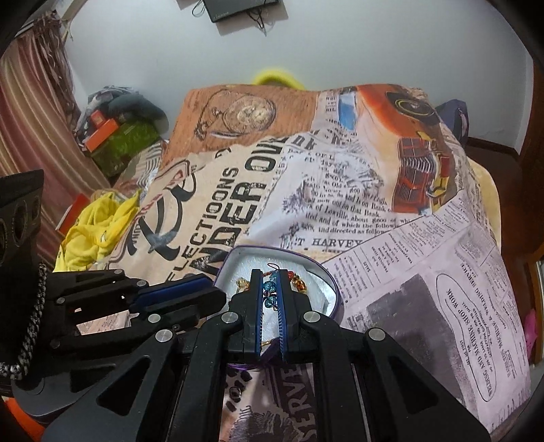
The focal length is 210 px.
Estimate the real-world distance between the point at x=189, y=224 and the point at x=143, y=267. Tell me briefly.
The distance from the point at x=189, y=224 to the point at x=143, y=267 is 8.0 cm.
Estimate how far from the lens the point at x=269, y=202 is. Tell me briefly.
Looking through the camera, the point at x=269, y=202 is about 23.2 cm away.
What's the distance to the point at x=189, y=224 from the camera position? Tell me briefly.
Relative to the camera, the point at x=189, y=224 sits at a depth of 25.2 cm.
